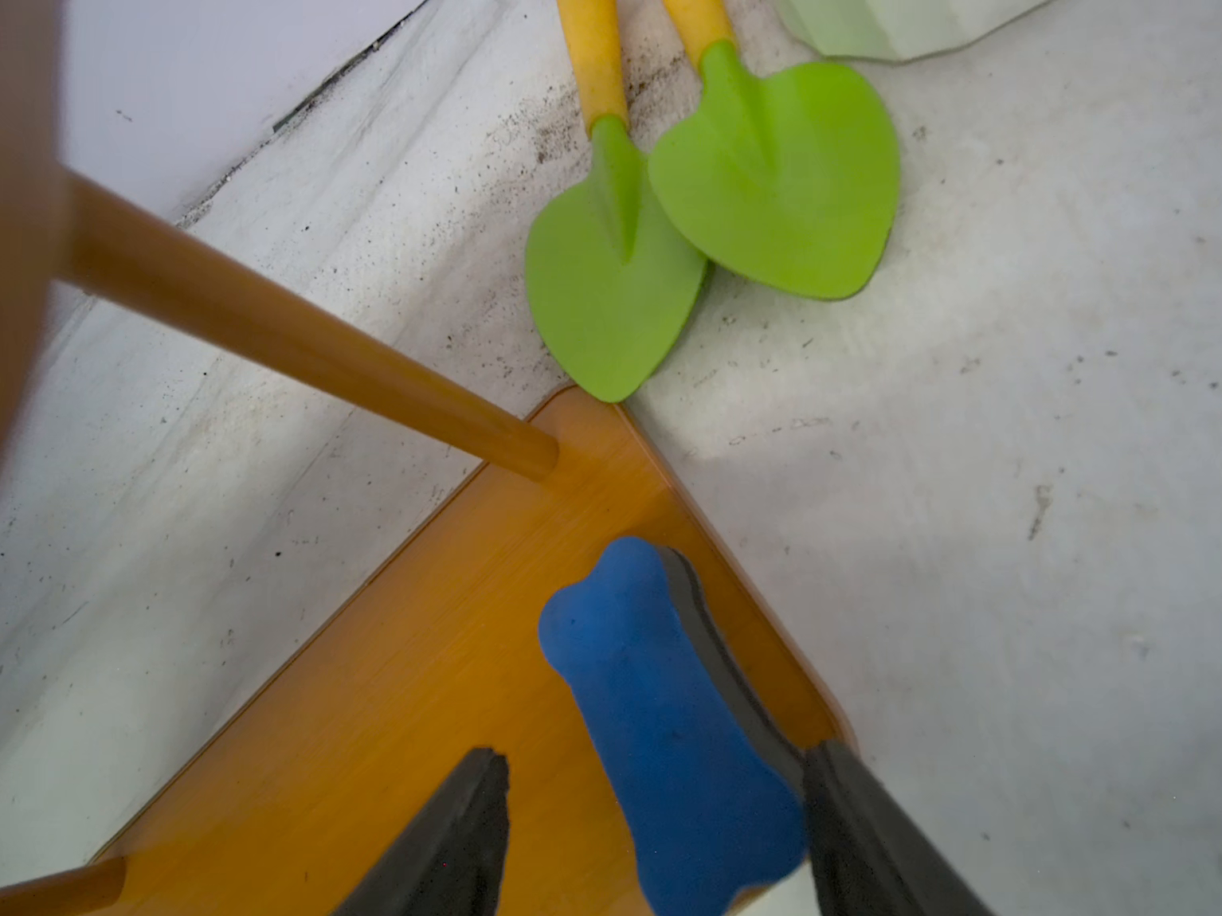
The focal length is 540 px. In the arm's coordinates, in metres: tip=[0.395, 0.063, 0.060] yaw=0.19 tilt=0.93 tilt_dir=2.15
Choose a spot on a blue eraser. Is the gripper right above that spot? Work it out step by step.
Blue eraser: pixel (710, 804)
Going straight down, the gripper lands at: (688, 764)
Gap right in the picture ≈ 0.005 m
Gap up in the picture ≈ -0.007 m
Picture right, in the arm's axes = (cos(yaw), sin(yaw)) = (cos(0.19), sin(0.19)) = (0.982, 0.189)
Picture up, in the arm's axes = (-sin(yaw), cos(yaw)) = (-0.189, 0.982)
Move = gap right · picture right + gap up · picture up = 0.005 · (0.982, 0.189) + (-0.007) · (-0.189, 0.982) = (0.006, -0.006) m
New position = tip + move = (0.395, 0.063) + (0.006, -0.006) = (0.401, 0.057) m
Distance to move = √(0.006² + (-0.006)²) = 0.008 m
Lined up (within 0.02 m)? 0.008 < 0.02, so yes
